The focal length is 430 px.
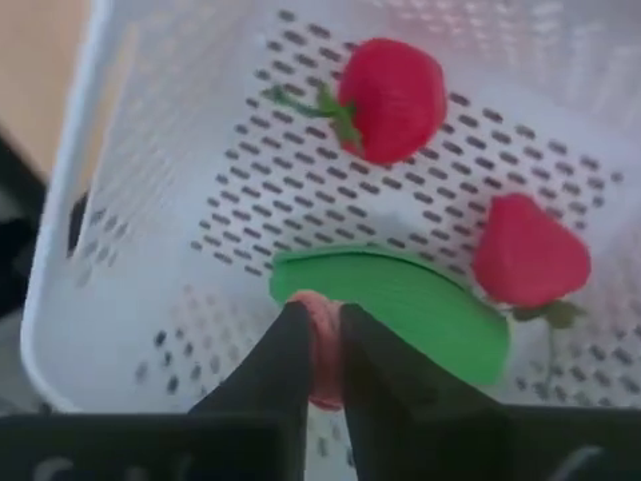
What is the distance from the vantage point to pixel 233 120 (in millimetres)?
168

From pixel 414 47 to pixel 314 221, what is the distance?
7.5 centimetres

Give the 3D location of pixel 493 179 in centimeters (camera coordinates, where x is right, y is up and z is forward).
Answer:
(6.7, 2.4, 17.6)

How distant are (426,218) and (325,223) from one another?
4.2 centimetres

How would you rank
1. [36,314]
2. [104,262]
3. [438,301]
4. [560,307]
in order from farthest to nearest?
[560,307], [438,301], [104,262], [36,314]

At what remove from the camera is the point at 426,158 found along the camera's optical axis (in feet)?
0.565

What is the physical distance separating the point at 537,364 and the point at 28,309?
196 mm

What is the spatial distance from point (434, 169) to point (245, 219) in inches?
3.13

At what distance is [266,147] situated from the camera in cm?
17.2

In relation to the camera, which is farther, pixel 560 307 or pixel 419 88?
pixel 560 307

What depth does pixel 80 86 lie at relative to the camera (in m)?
0.085

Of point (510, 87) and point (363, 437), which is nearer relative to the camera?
point (363, 437)

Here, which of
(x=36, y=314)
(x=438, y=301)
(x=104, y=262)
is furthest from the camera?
(x=438, y=301)

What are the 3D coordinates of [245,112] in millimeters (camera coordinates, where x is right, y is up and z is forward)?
(-30, 50, 167)

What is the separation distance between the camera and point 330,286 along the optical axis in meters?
0.156

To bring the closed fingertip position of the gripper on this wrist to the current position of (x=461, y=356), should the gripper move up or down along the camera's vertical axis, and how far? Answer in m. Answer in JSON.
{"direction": "down", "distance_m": 0.022}

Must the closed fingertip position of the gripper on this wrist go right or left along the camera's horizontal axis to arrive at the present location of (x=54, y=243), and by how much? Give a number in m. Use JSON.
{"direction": "left", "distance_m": 0.066}

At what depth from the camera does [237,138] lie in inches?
6.69

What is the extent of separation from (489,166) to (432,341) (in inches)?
2.83

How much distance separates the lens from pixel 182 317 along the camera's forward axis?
0.167 metres

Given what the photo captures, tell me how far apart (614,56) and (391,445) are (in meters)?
0.172

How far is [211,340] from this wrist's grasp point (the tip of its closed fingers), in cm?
7.3

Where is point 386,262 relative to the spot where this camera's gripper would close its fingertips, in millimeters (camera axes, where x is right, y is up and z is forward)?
(23, 12, 50)

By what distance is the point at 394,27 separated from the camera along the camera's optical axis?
16.1 centimetres

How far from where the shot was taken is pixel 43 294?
105mm

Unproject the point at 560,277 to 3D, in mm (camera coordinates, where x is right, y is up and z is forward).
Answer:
(89, -14, 168)

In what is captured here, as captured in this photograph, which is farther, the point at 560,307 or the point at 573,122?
the point at 560,307
